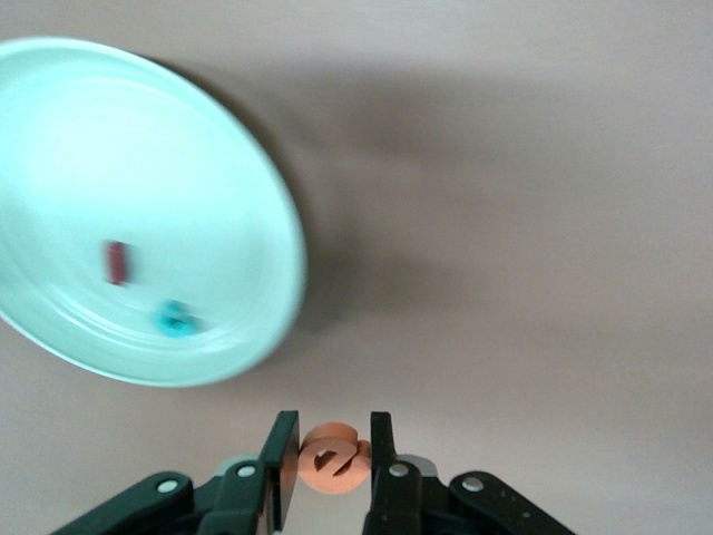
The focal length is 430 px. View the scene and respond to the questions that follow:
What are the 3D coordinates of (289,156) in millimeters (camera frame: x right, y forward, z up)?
(-37, 226, 60)

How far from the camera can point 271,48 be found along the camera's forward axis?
0.662 feet

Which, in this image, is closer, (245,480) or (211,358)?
(245,480)

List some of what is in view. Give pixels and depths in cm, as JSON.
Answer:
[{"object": "green plate", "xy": [251, 168], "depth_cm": 21.8}]

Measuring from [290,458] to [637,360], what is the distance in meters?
0.241

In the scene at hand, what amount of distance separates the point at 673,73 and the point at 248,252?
22.7 cm

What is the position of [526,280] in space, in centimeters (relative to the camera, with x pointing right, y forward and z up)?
(9.7, 25.2, -0.5)

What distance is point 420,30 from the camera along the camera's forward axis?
0.195 metres

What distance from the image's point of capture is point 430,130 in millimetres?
215

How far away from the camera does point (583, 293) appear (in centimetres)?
25.4

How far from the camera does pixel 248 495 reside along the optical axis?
105mm

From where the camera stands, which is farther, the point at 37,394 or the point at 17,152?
the point at 37,394

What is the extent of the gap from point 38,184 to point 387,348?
22.4cm

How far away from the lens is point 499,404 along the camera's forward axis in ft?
0.983

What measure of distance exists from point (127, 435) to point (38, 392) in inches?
2.83

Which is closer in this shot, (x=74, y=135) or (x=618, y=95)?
(x=618, y=95)

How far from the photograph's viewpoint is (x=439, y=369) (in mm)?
288

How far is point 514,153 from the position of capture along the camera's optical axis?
0.714 ft
